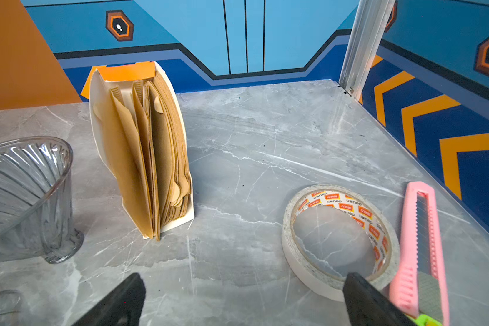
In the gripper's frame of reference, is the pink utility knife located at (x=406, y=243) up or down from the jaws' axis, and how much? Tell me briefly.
Shift 43 mm down.
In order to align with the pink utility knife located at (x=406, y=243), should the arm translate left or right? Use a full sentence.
In the photo, the pink utility knife located at (x=406, y=243) is found to the right of the gripper.
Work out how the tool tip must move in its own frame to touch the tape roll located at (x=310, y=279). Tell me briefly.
Shift 51 mm right, 54 mm down and 39 mm forward.
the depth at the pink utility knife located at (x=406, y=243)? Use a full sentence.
The pink utility knife located at (x=406, y=243) has a depth from the camera of 171 mm.
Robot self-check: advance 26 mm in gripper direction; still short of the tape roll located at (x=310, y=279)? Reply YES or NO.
YES.
